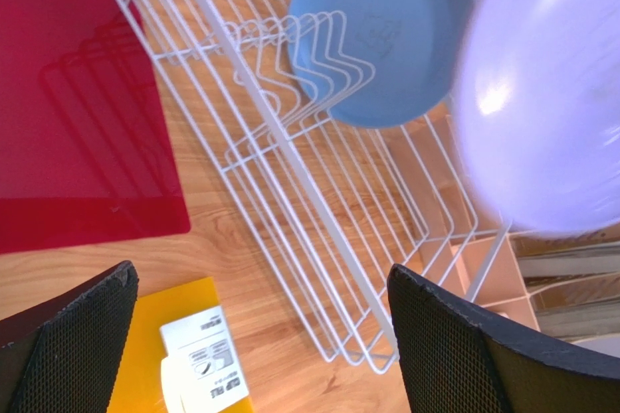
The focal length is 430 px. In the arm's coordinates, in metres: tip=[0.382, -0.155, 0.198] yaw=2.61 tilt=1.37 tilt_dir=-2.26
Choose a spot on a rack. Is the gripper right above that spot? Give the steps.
Rack: pixel (300, 176)
Where the gripper would land: (91, 345)
Gap right in the image ≈ 0.089 m
Gap up in the image ≈ 0.108 m
Image right, in the arm's axes = (cos(yaw), sin(yaw)) = (cos(2.61), sin(2.61)) = (-0.862, 0.507)
Image up, in the arm's axes = (-sin(yaw), cos(yaw)) = (-0.507, -0.862)
Move = gap right × image right + gap up × image up = 0.089 × (-0.862, 0.507) + 0.108 × (-0.507, -0.862) = (-0.131, -0.048) m
Goal = tip + move = (0.382, -0.155) + (-0.131, -0.048) = (0.251, -0.203) m
Distance to move = √((-0.131)² + (-0.048)²) = 0.140 m
Lined up (within 0.02 m)? 0.140 ≥ 0.02, so no
